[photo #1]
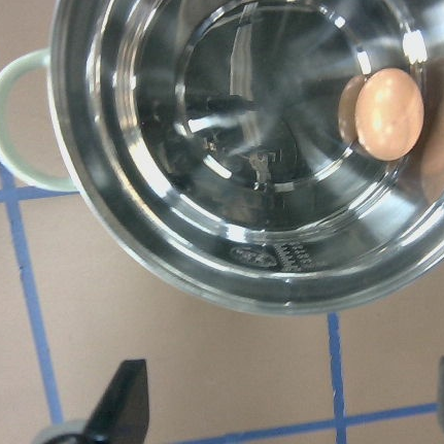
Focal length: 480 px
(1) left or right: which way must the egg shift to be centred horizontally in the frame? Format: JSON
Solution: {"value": "left"}
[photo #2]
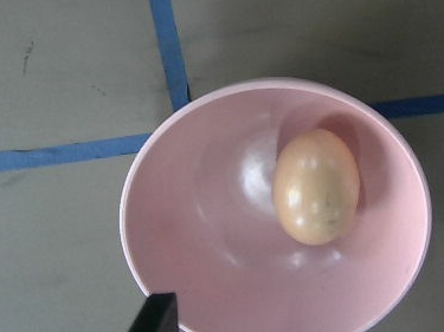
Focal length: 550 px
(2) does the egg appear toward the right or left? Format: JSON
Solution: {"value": "right"}
